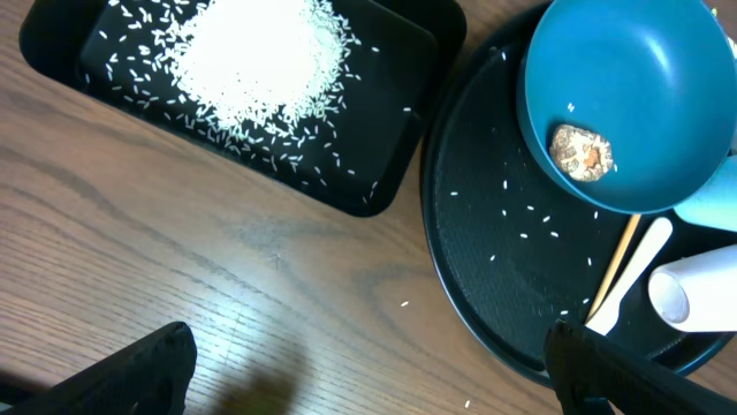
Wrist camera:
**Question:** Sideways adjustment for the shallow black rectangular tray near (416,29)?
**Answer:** 1.5 in right.

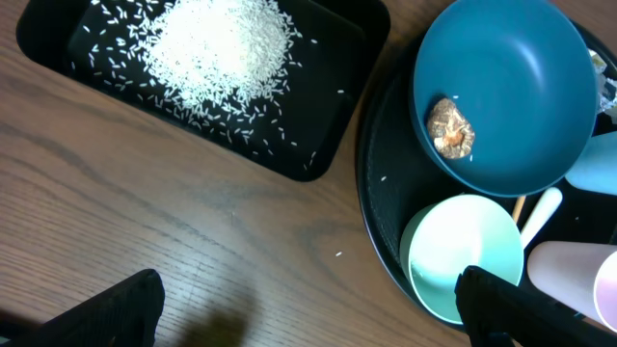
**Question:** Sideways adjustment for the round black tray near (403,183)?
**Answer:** 3.8 in right.

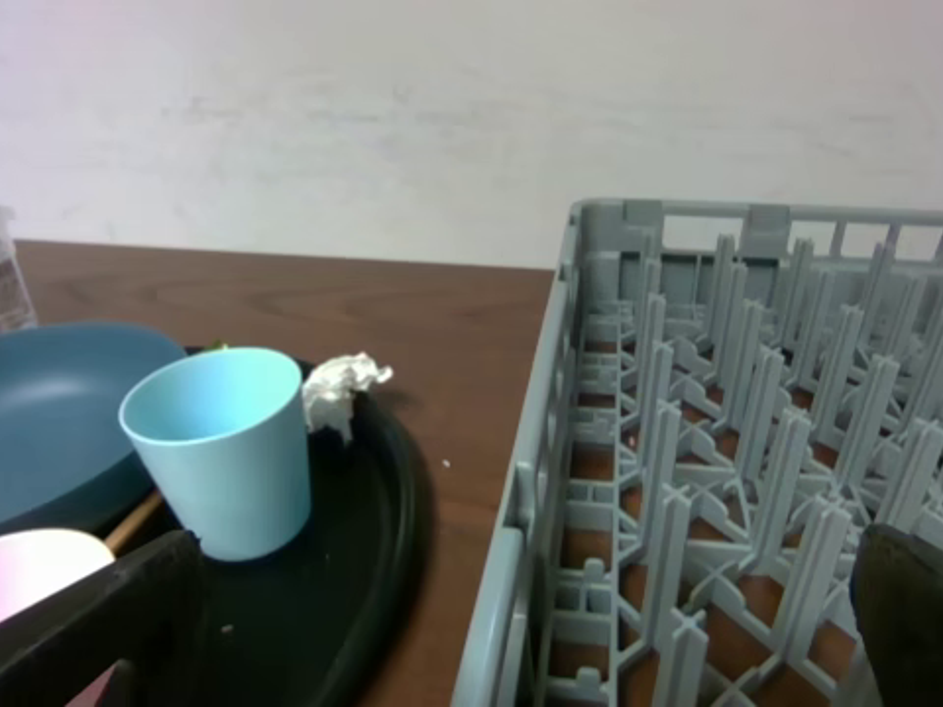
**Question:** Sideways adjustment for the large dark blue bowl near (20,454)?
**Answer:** 12.0 in left.

